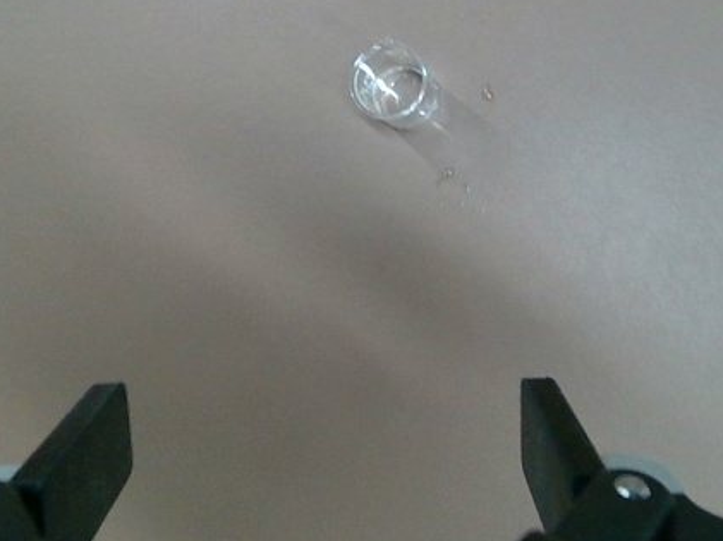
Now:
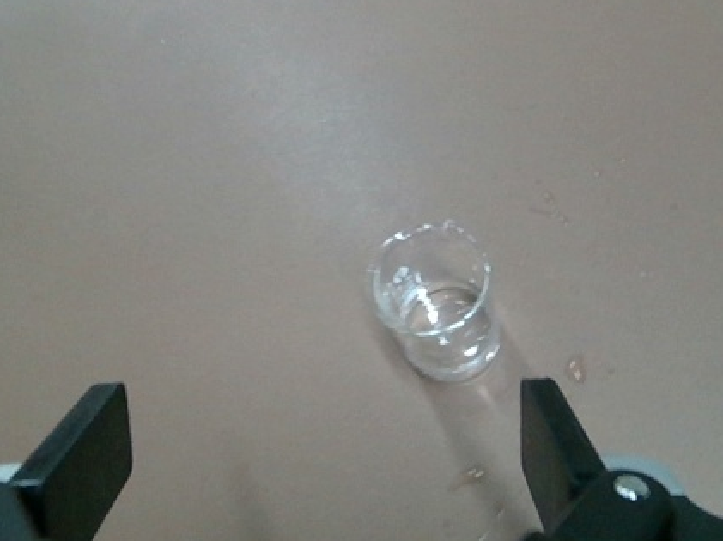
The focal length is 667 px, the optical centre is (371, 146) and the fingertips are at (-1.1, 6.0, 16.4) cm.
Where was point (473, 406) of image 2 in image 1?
[434, 135]
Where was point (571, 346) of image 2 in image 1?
[480, 79]
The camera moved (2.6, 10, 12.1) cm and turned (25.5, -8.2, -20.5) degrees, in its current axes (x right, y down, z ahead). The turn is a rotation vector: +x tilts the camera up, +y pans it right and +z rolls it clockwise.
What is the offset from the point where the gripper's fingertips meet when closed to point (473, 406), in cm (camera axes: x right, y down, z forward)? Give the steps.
In image 1: (434, 135)
Lens distortion: small
Corrected for the turn = (434, 135) rotated by (-25.5, 8.2, 20.5) degrees = (486, 494)
Shift in y = 494 - 406 = 88 px
Pixels from centre = 494 - 146 = 348 px
Depth = (focal length * move down - pixels from centre * move ahead) / shift = (667 * 10 - 348 * 12.1) / 88 = (6670 - 4210.8) / 88 = 2459.2 / 88 = 27.9 cm
Right of the camera = (x - centre x) * depth / focal length = (473 - 371) * 27.9 / 667 = 4.3 cm
Down from the camera = (y - centre y) * depth / focal length = (406 - 146) * 27.9 / 667 = 10.9 cm
From the fingertips = (right, down, depth) - fingertips = (4.3, 10.9, 27.9) - (-1.1, 6.0, 16.4) = (5.4, 4.9, 11.5) cm
Between the fingers? no
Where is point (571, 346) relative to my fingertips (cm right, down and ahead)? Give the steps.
In image 1: (480, 79)
Lens distortion: small
Corrected for the turn = (480, 79) rotated by (-25.5, 8.2, 20.5) degrees = (554, 450)
Shift in y = 450 - 346 = 104 px
Pixels from centre = 450 - 146 = 304 px
Depth = (focal length * move down - pixels from centre * move ahead) / shift = (667 * 10 - 304 * 12.1) / 104 = (6670 - 3678.4) / 104 = 2991.6 / 104 = 28.8 cm
Right of the camera = (x - centre x) * depth / focal length = (571 - 371) * 28.8 / 667 = 8.6 cm
Down from the camera = (y - centre y) * depth / focal length = (346 - 146) * 28.8 / 667 = 8.6 cm
From the fingertips = (right, down, depth) - fingertips = (8.6, 8.6, 28.8) - (-1.1, 6.0, 16.4) = (9.7, 2.6, 12.4) cm
Between the fingers? no
